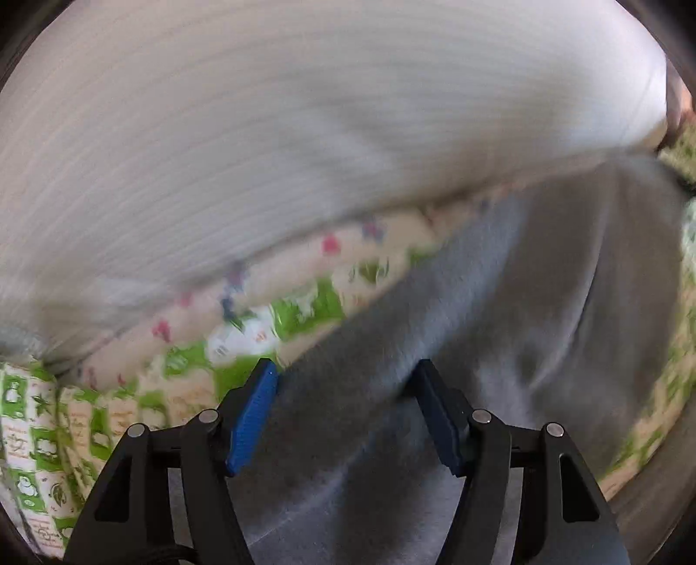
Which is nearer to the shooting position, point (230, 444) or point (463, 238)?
point (230, 444)

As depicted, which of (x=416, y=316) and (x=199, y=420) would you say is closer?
(x=199, y=420)

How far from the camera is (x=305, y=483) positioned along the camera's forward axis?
0.294ft

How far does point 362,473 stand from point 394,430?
25 millimetres

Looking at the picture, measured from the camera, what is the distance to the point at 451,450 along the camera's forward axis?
0.07 metres

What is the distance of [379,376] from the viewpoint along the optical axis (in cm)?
10.8

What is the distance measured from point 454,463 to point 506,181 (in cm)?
28.9

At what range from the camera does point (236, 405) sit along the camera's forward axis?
0.261 ft

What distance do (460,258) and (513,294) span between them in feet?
0.15

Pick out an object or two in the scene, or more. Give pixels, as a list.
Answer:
- bedspread [39, 417]
- bolster [304, 139]
- pants [500, 339]

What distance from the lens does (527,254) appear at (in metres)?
0.14

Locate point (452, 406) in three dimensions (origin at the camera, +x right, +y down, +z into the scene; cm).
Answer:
(3.6, 3.9, 7.9)

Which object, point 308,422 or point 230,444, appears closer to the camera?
point 230,444

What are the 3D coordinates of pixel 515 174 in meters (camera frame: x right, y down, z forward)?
(0.190, -0.130, 0.233)

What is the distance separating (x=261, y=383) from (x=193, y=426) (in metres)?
0.03

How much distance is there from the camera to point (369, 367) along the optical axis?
0.11 m

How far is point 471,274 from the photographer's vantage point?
0.424 feet

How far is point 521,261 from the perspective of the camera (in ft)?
0.46
